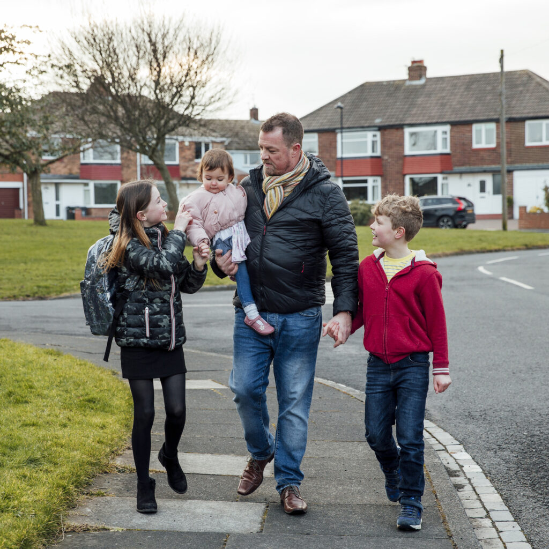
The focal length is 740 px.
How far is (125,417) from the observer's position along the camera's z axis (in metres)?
5.54

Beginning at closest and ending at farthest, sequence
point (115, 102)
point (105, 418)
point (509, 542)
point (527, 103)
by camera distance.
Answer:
1. point (509, 542)
2. point (105, 418)
3. point (115, 102)
4. point (527, 103)

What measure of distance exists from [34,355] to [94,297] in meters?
3.81

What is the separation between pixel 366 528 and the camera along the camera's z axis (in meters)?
3.71

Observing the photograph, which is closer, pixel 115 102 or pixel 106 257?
pixel 106 257

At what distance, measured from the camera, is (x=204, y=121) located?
107 ft

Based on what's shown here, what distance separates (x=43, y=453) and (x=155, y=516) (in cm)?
104

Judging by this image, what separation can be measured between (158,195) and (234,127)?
57.0 meters

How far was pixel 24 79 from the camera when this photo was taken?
20.6 metres

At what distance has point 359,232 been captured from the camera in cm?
3073

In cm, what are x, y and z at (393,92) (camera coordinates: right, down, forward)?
(811, -1243, 5059)

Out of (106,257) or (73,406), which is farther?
(73,406)

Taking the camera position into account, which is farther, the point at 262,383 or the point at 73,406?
the point at 73,406

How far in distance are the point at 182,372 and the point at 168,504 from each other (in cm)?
71

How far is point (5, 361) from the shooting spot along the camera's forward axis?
22.6 feet

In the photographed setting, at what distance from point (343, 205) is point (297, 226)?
288 millimetres

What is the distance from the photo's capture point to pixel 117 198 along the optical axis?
13.2 feet

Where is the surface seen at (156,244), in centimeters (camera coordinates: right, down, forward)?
(-64, -16, 401)

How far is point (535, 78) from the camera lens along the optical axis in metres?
47.3

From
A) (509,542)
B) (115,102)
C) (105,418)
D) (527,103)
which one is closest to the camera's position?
(509,542)

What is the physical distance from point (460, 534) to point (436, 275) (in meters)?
1.29

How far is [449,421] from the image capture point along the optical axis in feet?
19.6

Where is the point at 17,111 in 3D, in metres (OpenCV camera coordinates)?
(-6.90, -4.39, 19.94)
